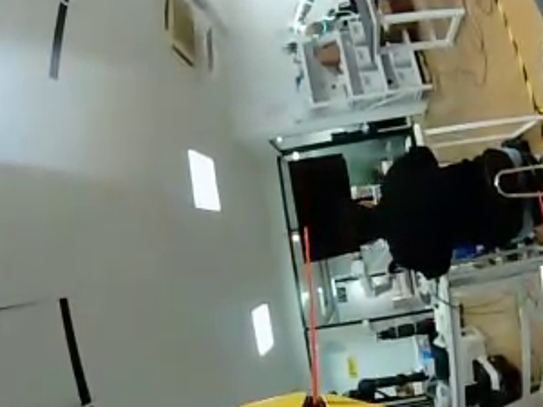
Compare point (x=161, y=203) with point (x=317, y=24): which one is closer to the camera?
point (x=317, y=24)
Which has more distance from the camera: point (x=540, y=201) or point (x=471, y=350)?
point (x=471, y=350)
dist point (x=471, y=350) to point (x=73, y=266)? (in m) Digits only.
3.64
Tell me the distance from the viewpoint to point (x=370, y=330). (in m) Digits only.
5.32
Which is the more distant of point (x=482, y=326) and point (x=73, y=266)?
point (x=482, y=326)
